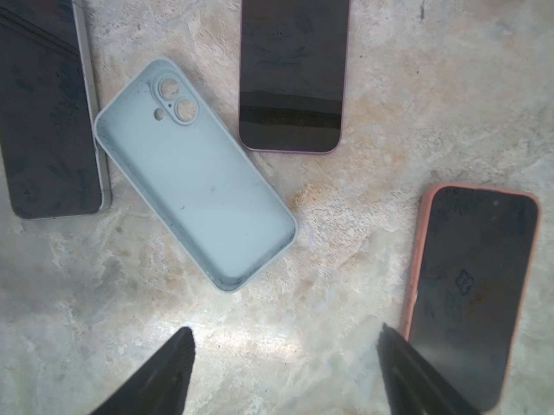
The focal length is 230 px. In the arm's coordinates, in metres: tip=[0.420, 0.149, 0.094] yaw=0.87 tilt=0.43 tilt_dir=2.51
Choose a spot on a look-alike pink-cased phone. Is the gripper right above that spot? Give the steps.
Look-alike pink-cased phone: pixel (471, 287)
Spot straight below the gripper: (287, 275)
Error right in the picture ≈ 0.126 m
Error up in the picture ≈ -0.004 m
Picture right, in the arm's axes = (cos(yaw), sin(yaw)) = (cos(0.87), sin(0.87)) = (0.645, 0.764)
Picture up, in the arm's axes = (-sin(yaw), cos(yaw)) = (-0.764, 0.645)
Move = error right · picture right + error up · picture up = 0.126 · (0.645, 0.764) + (-0.004) · (-0.764, 0.645) = (0.084, 0.094) m
Goal = tip + move = (0.420, 0.149) + (0.084, 0.094) = (0.504, 0.243) m
Length of the move = √(0.084² + 0.094²) = 0.126 m
Lined up (within 0.02 m)? 0.126 ≥ 0.02, so no
